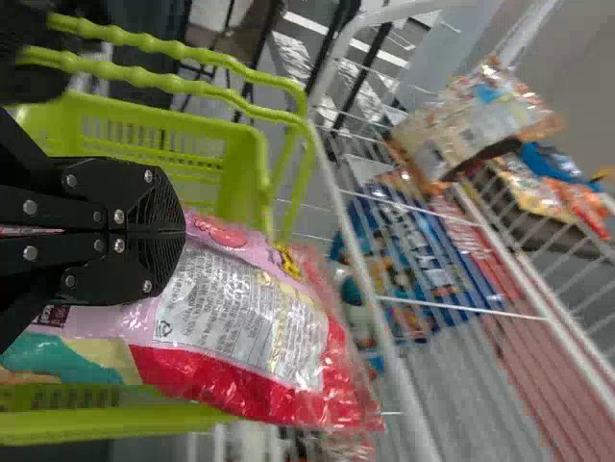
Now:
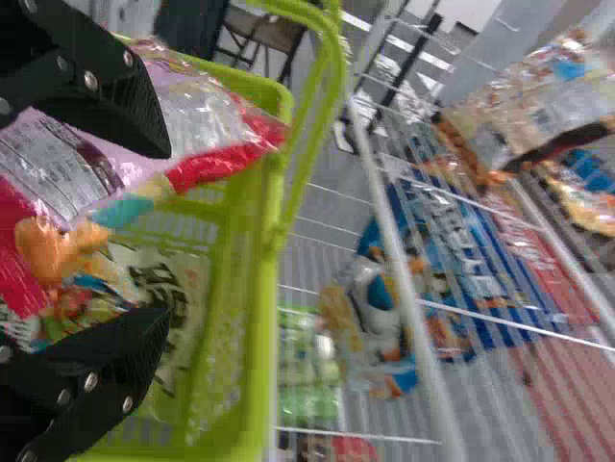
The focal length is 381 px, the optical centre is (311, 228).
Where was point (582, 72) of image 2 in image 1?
[497, 96]
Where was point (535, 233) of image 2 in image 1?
[474, 229]
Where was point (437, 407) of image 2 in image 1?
[392, 372]
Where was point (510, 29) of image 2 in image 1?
[454, 30]
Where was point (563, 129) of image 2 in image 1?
[485, 144]
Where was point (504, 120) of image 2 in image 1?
[441, 138]
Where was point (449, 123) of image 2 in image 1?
[397, 141]
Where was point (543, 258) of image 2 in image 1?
[481, 249]
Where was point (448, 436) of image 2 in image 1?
[400, 390]
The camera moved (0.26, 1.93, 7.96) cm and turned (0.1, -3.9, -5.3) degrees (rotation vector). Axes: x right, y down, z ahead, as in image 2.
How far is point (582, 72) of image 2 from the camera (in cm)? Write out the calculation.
Match in image 1: (497, 96)
Lens distortion: small
With the camera's turn undone = (497, 96) rotated by (-0.1, 3.9, 5.3) degrees = (542, 111)
Disparity in x = 542 − 582 = -40 px
Pixels from centre = 542 − 311 = 231 px
Depth = (focal length × move right − pixels from centre × move ahead) / disparity = (381 × 0.26 − 231 × 7.96) / (-40) = (99.06 − 1838.76) / (-40) = -1739.7 / (-40) = 43.5 cm
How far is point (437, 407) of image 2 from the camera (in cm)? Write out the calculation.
Match in image 1: (392, 372)
Lens distortion: small
With the camera's turn undone = (392, 372) rotated by (-0.1, 3.9, 5.3) degrees = (406, 383)
Disparity in x = 406 − 437 = -31 px
Pixels from centre = 406 − 311 = 95 px
Depth = (focal length × move right − pixels from centre × move ahead) / disparity = (381 × 0.26 − 95 × 7.96) / (-31) = (99.06 − 756.2) / (-31) = -657.14 / (-31) = 21.2 cm
